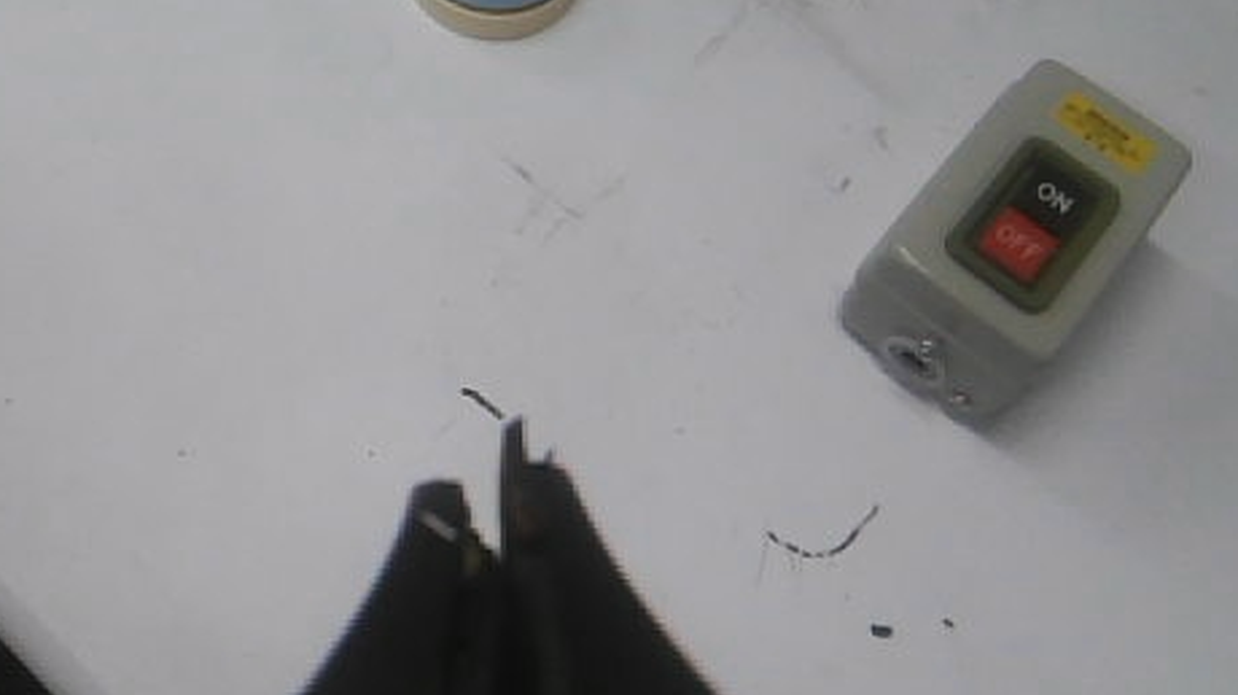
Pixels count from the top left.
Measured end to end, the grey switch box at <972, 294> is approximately one hundred seven millimetres.
